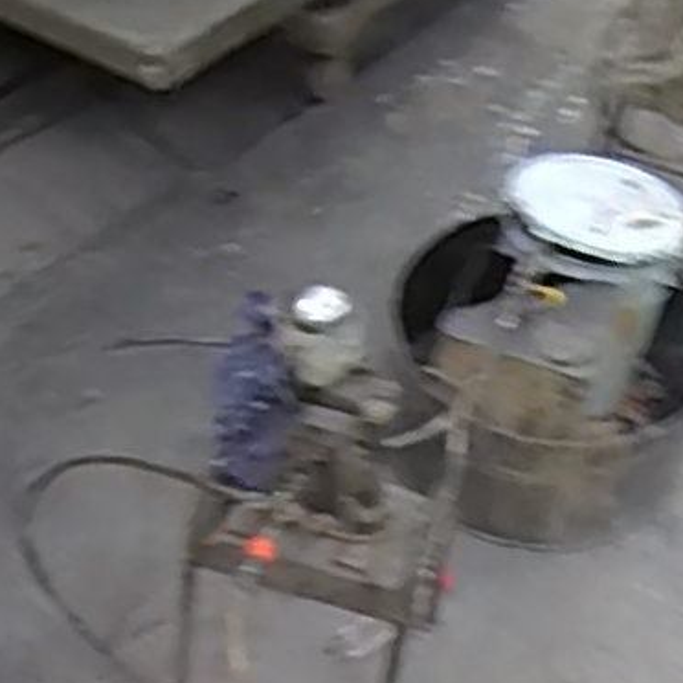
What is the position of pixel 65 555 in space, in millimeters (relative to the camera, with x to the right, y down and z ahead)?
(-409, 319, 1712)

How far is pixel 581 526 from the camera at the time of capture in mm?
1846

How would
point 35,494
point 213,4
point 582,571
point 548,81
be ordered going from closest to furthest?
point 35,494 → point 582,571 → point 213,4 → point 548,81

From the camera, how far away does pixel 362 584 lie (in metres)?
1.37

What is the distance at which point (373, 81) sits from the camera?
2843 mm

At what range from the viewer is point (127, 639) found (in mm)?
1637

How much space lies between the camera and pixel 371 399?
1264mm

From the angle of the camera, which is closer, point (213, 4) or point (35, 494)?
point (35, 494)

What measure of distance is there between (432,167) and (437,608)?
3.753ft

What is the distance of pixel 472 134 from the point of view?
2592 millimetres

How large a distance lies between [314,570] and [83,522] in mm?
476

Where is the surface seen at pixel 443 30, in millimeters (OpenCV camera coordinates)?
(249, -743, 2815)

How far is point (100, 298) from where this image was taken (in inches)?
87.62

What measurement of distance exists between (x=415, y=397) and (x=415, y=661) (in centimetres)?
45.5

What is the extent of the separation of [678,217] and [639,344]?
0.22 m

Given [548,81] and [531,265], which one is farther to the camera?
[548,81]

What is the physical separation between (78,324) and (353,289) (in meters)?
0.70

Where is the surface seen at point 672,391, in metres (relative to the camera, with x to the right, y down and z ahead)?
(0.573, 0.087, 1.950)

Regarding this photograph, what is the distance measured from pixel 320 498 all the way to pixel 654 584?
74.7 cm

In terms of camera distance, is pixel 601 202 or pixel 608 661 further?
pixel 601 202

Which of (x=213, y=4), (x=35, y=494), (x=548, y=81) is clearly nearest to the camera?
(x=35, y=494)

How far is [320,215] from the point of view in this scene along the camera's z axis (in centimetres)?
259.6

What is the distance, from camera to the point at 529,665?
170.1 cm
